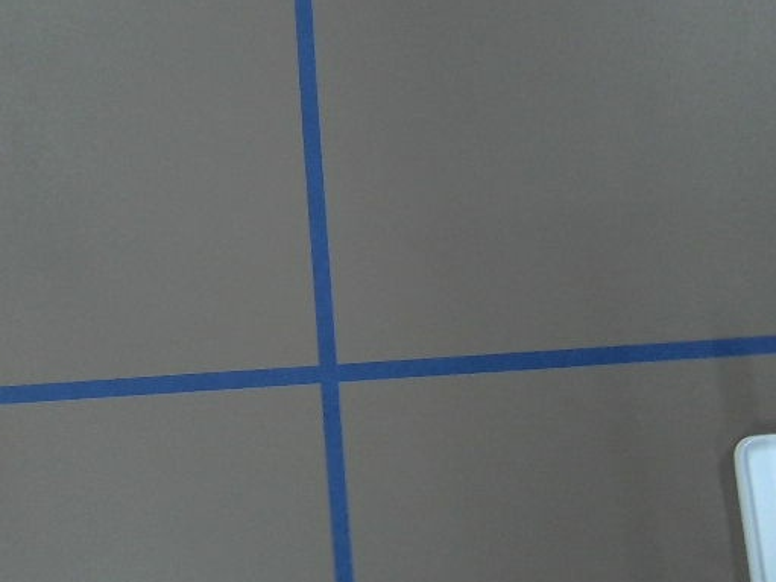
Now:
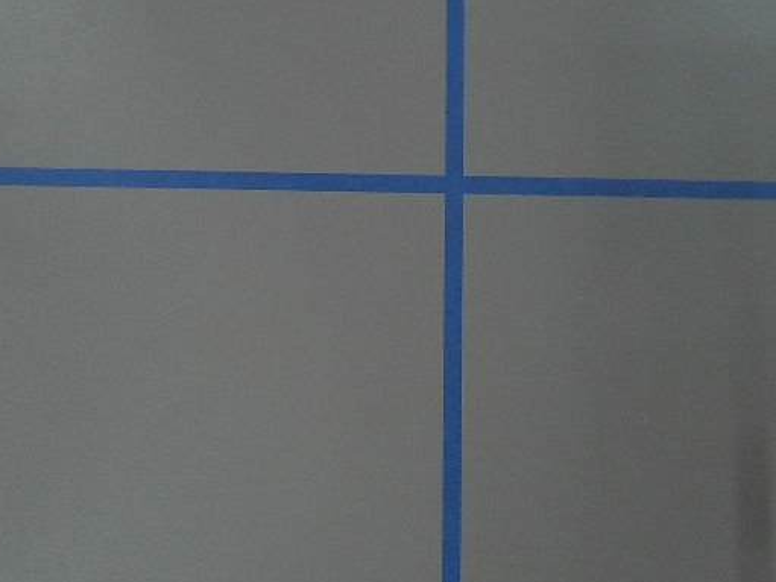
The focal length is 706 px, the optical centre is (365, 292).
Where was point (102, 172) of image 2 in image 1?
out of view
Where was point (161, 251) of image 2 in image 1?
[49, 463]
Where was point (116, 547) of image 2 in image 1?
out of view
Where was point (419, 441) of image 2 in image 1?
out of view
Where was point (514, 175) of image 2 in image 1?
[386, 359]
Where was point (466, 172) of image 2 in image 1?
[339, 361]
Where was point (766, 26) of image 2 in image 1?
[629, 185]
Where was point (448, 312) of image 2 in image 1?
[332, 502]
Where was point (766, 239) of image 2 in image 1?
[646, 403]
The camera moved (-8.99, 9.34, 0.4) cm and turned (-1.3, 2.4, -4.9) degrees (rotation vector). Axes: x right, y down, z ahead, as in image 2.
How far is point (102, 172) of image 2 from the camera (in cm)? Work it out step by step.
Same point in image 1: out of view, so can't triangulate
Estimated depth ~ 38.8 cm
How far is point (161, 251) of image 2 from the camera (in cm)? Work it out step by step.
Same point in image 1: (49, 463)
Lens distortion: small
With the camera's turn undone = (49, 463) rotated by (1.3, -2.4, 4.9) degrees = (1, 420)
Parallax in y = 420 - 251 = 169 px
Pixels from centre = 420 - 292 = 128 px
Depth = (focal length * move down - pixels from centre * move ahead) / parallax = (706 * 9.34 - 128 * 0.4) / 169 = (6594.04 - 51.2) / 169 = 6542.84 / 169 = 38.7 cm
